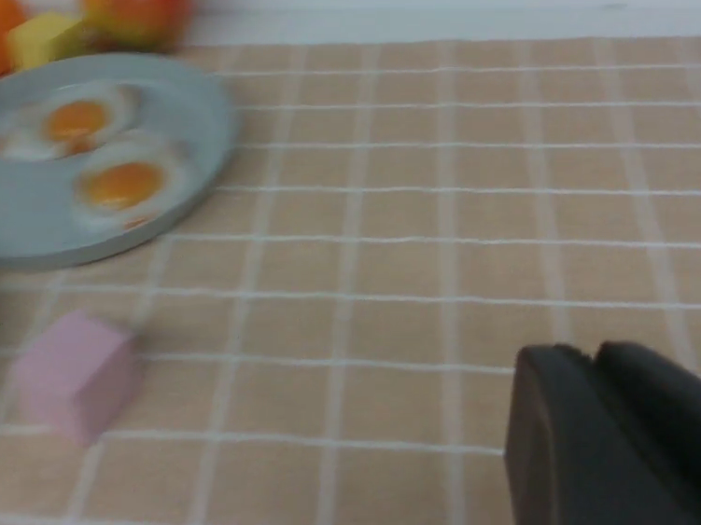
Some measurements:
Question: Give me the width of the pink block, please. Give it in mm.
Answer: about 45 mm

Question: Report the depth value at the pink block. Give it in mm.
Answer: about 334 mm

